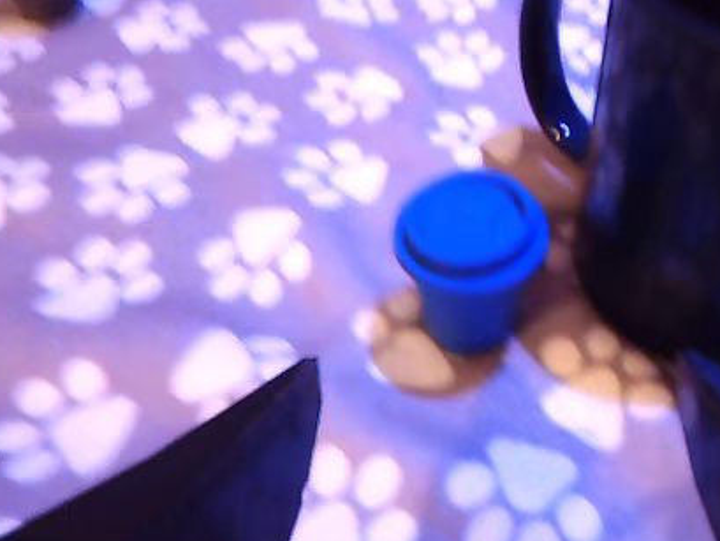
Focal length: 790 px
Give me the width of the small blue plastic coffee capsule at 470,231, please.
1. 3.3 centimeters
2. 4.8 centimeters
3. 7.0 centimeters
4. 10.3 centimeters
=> 1
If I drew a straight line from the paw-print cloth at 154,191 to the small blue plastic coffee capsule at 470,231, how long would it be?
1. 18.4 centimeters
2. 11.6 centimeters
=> 2
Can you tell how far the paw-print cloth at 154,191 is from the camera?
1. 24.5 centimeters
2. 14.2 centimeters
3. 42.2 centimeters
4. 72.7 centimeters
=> 1
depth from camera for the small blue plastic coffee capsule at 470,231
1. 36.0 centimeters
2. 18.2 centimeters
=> 2
